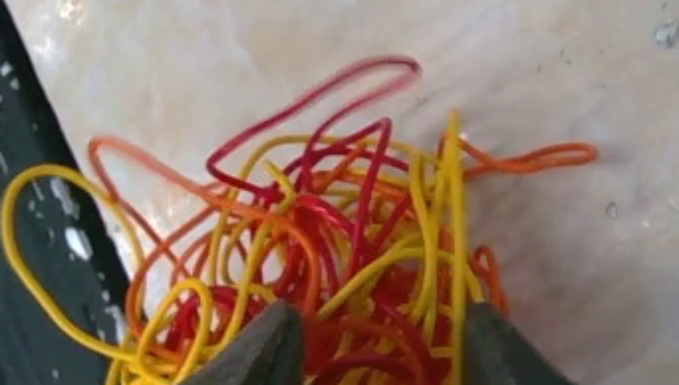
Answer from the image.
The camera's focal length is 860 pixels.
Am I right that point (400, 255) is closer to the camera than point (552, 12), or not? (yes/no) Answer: Yes
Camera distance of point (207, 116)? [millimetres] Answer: 242
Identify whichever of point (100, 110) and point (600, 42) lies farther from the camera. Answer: point (100, 110)
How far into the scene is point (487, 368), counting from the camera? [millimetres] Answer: 112
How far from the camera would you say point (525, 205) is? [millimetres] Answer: 192
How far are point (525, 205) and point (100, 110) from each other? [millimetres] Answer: 138
